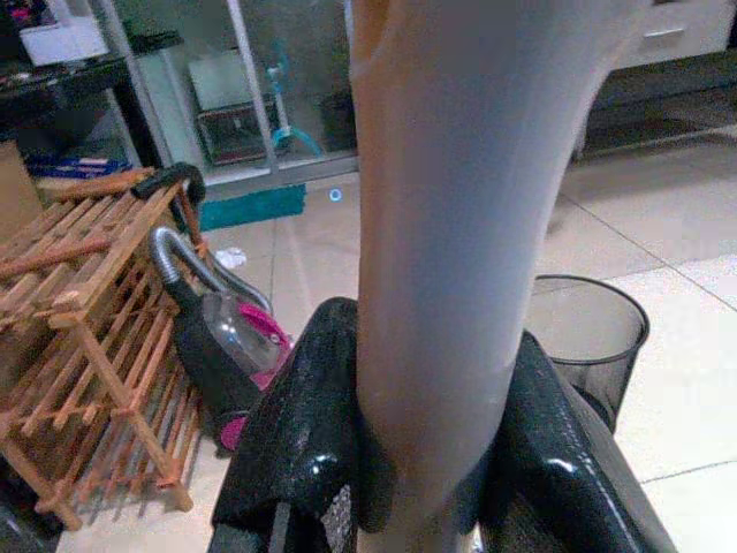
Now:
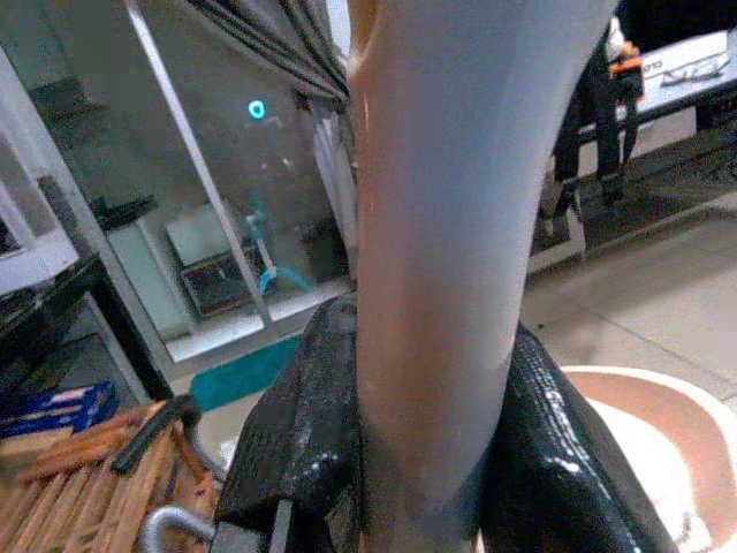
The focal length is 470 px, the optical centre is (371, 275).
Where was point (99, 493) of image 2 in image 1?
[120, 207]
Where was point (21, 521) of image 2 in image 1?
[56, 219]
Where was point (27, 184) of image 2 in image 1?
out of view
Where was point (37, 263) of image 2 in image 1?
[71, 40]
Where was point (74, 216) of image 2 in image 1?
[110, 20]
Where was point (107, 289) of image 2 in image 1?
[130, 96]
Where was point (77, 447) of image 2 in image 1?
[103, 182]
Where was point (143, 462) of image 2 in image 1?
[155, 194]
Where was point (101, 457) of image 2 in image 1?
[122, 191]
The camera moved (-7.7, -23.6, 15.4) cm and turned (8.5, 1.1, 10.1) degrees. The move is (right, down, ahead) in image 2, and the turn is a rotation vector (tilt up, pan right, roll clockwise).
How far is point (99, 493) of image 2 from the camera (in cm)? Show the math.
Same point in image 1: (120, 207)
Lens distortion: small
Corrected for the turn = (120, 207) rotated by (-8.5, -1.1, -10.1) degrees = (107, 323)
Parallax in y = 323 - 493 = -170 px
Pixels from centre = 323 - 275 = 48 px
Depth = (focal length · move down - pixels from centre · move ahead) / parallax = (470 · (-23.6) - 48 · 15.4) / (-170) = (-11092 - 739.2) / (-170) = -11831.2 / (-170) = 69.6 cm
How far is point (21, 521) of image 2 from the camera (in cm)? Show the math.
Same point in image 1: (56, 219)
Lens distortion: small
Corrected for the turn = (56, 219) rotated by (-8.5, -1.1, -10.1) degrees = (43, 346)
Parallax in y = 346 - 521 = -175 px
Pixels from centre = 346 - 275 = 71 px
Depth = (focal length · move down - pixels from centre · move ahead) / parallax = (470 · (-23.6) - 71 · 15.4) / (-175) = (-11092 - 1093.4) / (-175) = -12185.4 / (-175) = 69.6 cm
